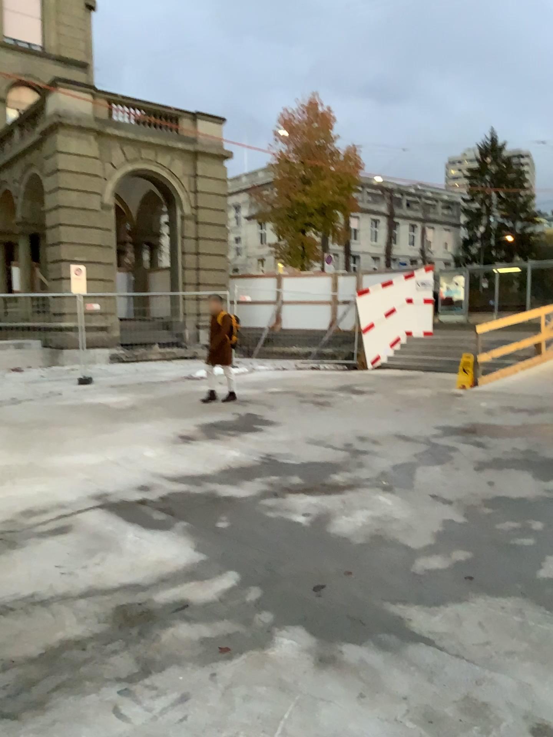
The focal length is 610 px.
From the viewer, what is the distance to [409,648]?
2.67 metres

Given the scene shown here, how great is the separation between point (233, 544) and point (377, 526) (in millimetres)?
994

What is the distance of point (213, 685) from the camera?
2467 mm

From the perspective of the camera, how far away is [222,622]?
2.94 metres

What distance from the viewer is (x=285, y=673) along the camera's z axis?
99.6 inches

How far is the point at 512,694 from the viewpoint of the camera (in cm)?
235

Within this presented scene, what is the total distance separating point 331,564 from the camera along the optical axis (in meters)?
3.57

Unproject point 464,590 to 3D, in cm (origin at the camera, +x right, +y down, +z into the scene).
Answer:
(98, 120, 319)

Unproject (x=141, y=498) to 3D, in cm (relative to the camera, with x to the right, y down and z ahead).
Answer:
(-109, 111, 495)

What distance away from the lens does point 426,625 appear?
9.36ft

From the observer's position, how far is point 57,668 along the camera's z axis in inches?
103

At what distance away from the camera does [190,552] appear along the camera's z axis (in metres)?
3.81

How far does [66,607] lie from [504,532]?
2705 mm

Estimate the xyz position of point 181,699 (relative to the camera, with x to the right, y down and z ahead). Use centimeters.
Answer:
(-37, 132, 239)
